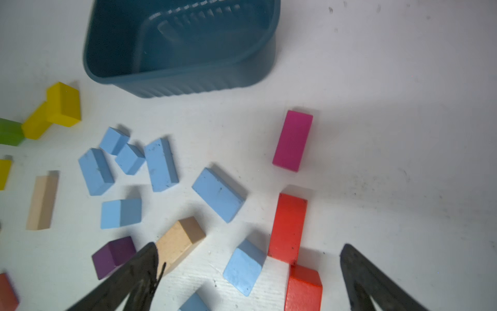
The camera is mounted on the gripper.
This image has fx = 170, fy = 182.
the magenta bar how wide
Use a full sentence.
To fit around the magenta bar, the fingers should spread 2.8 centimeters.
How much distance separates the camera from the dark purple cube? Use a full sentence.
From where the picture was taken, the dark purple cube is about 20.7 centimeters away.
